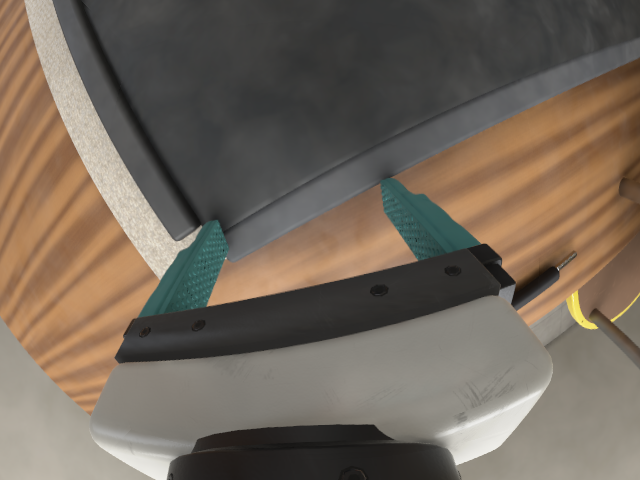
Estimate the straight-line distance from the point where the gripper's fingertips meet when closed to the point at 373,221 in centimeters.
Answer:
7.8

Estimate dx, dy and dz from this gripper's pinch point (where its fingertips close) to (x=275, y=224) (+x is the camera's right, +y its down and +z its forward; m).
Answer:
(-0.017, 0.006, 0.003)

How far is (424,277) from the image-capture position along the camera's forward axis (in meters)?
0.07

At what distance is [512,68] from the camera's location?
0.14 metres

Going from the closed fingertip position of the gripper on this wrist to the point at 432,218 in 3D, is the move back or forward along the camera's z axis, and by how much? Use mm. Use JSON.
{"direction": "back", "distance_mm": 69}

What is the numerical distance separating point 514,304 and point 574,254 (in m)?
0.11

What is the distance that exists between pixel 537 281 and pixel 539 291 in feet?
0.04

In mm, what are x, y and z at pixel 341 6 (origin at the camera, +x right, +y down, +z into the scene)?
(14, -147, 132)

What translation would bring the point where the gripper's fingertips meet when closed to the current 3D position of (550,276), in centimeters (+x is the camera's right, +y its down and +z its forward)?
(28.1, 5.9, 6.2)

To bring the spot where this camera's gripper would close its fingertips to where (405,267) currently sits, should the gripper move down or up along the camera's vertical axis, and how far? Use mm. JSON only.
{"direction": "down", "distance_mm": 24}

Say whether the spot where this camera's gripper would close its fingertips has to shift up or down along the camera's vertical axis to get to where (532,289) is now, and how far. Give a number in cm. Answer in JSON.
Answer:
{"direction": "down", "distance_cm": 7.3}

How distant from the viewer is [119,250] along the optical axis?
0.24 m

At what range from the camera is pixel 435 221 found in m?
0.11

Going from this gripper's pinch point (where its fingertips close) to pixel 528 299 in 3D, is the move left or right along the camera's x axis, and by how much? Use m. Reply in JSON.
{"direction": "right", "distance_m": 0.252}

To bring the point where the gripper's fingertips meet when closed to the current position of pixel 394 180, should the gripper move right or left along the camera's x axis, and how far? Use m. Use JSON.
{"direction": "right", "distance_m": 0.060}

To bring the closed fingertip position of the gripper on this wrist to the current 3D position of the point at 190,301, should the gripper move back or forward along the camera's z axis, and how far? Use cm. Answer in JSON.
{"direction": "back", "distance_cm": 6.2}

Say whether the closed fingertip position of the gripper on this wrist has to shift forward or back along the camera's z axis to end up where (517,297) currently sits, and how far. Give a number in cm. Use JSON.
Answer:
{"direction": "forward", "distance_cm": 7.4}

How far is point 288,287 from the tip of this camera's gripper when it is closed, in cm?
9.8

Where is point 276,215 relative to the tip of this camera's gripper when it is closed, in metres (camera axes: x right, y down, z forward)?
(-0.016, 0.000, 0.000)
